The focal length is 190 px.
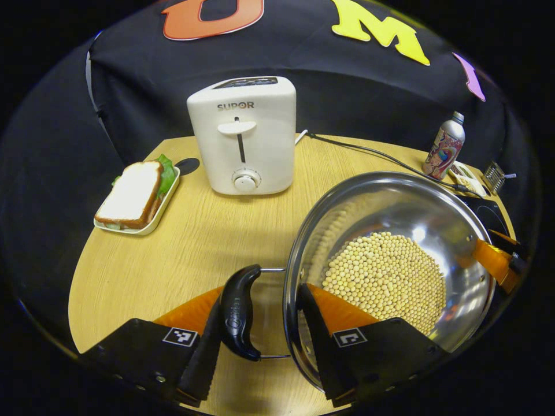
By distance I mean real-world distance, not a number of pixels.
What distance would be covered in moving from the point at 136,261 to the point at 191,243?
0.082 metres

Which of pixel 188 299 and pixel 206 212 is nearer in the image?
pixel 188 299

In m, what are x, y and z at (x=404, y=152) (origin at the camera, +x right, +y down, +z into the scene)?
(0.315, -0.158, 0.360)

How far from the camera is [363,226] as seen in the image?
0.663ft

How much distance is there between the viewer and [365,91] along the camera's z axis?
1.187ft

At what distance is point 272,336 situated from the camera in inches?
5.08

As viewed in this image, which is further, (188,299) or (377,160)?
(377,160)

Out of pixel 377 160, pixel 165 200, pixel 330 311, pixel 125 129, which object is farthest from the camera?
pixel 125 129

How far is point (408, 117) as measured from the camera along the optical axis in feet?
1.286

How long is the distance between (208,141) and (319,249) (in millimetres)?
170

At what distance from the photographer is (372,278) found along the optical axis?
0.167m

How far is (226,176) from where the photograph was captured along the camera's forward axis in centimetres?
21.0

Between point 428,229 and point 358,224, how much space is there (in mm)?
109

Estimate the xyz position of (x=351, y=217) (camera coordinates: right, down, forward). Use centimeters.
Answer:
(8.1, 1.2, 19.1)

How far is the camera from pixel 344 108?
0.412 m

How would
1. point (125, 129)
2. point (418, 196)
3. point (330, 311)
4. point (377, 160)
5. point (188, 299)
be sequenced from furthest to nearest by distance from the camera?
point (125, 129) → point (377, 160) → point (418, 196) → point (188, 299) → point (330, 311)

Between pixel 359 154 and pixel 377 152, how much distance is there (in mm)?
44

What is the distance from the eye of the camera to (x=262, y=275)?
0.172 m

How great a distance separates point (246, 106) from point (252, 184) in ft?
0.322

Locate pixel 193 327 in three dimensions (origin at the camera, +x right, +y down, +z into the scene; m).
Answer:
(-0.045, 0.074, 0.073)

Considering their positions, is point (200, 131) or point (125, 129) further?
point (125, 129)

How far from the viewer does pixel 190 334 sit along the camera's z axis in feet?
0.202

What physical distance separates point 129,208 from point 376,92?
24.08 inches
